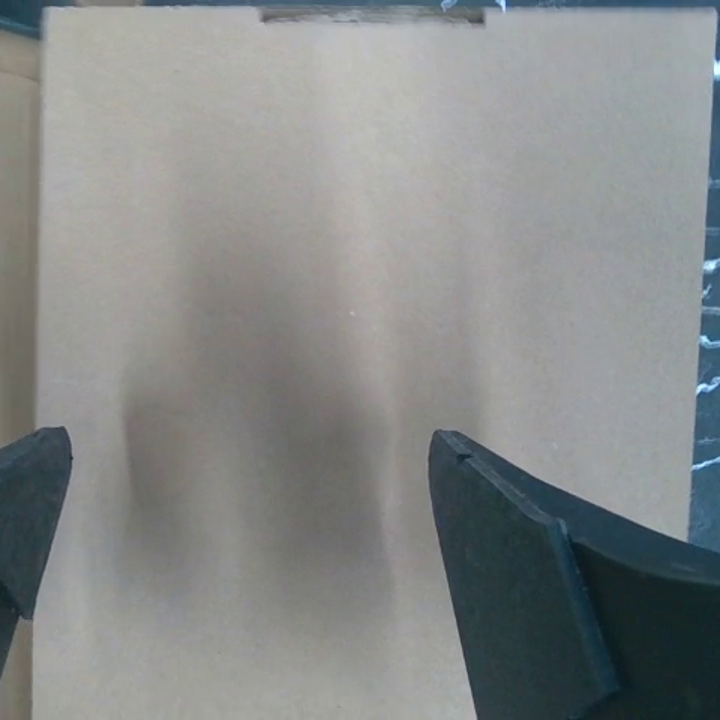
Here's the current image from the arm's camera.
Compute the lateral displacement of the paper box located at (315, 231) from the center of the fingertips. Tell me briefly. Maybe 1.9 centimeters to the right.
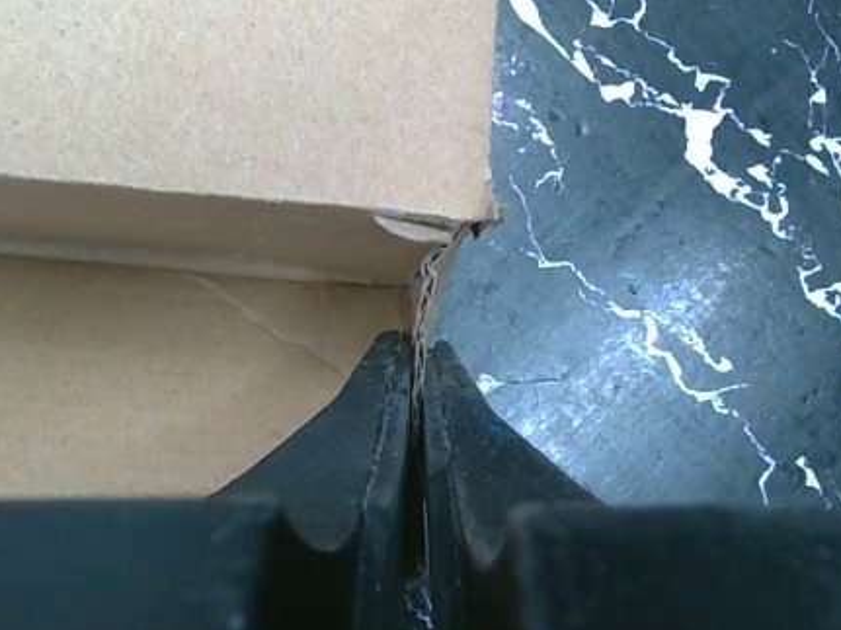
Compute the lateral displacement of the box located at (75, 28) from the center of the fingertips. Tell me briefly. Maybe 4.3 centimeters to the left.
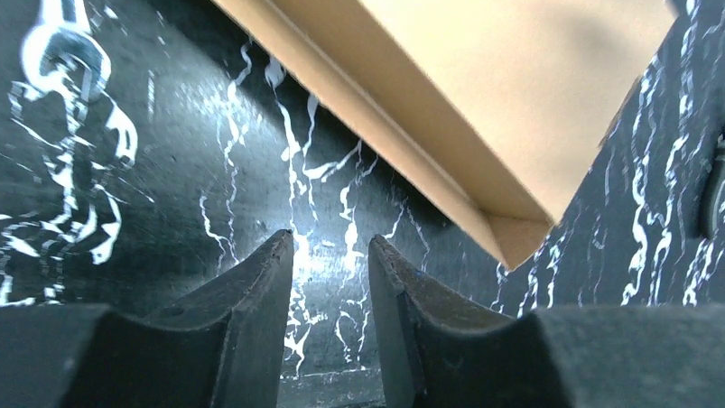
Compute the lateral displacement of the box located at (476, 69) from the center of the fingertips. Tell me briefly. Maybe 7.5 centimeters to the right.
